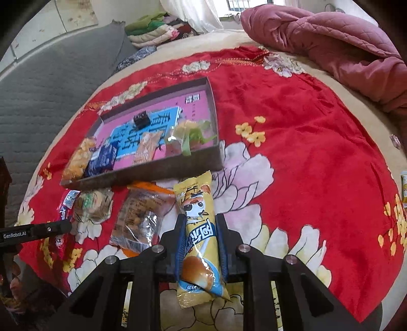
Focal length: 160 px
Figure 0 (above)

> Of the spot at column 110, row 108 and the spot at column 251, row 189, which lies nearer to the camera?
The spot at column 251, row 189
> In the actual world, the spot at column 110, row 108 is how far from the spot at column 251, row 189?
48.6 cm
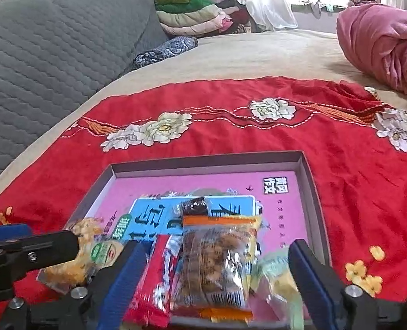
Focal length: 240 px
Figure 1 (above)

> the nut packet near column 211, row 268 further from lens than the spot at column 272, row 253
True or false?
False
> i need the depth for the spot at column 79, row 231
22.9 cm
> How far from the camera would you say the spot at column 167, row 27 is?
162.9 cm
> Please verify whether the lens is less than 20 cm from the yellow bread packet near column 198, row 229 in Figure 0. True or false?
True
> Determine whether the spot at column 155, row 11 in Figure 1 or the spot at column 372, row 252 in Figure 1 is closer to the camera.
The spot at column 372, row 252 in Figure 1
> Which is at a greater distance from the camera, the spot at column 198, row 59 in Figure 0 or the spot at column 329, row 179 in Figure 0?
The spot at column 198, row 59 in Figure 0
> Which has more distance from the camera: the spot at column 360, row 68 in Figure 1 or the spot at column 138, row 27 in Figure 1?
The spot at column 138, row 27 in Figure 1
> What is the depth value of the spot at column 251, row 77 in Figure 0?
29.0 cm
